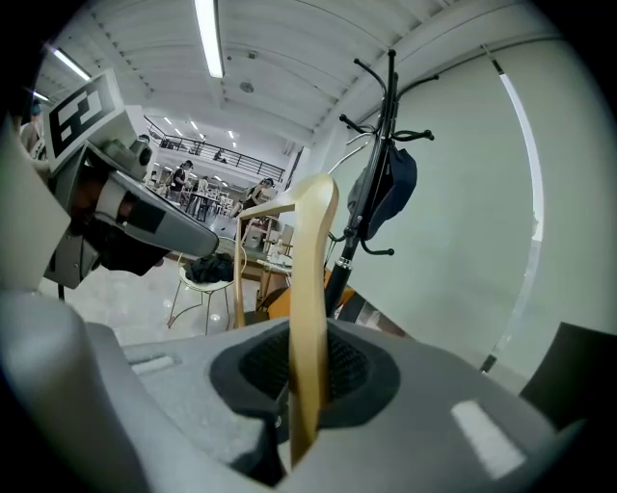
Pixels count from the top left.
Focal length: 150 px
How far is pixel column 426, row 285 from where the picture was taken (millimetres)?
520 mm
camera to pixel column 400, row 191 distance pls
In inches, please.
11.4 in
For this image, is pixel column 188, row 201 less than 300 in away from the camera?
yes
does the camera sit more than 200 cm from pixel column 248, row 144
yes
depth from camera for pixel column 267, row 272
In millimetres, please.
1022 mm
